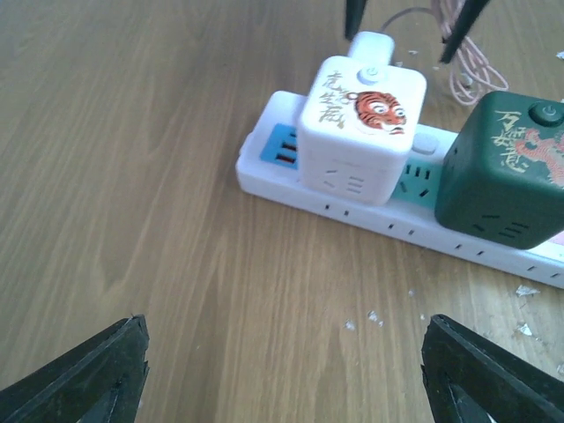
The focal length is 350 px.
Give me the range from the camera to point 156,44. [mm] Close to 335 mm.
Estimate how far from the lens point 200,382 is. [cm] 19.6 cm, roughly.
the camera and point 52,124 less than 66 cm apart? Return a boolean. true
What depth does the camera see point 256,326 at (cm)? Roughly 20.9 cm from the viewpoint.
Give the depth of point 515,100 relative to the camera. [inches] Its depth is about 6.6 in.
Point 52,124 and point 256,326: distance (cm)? roughly 24.6 cm
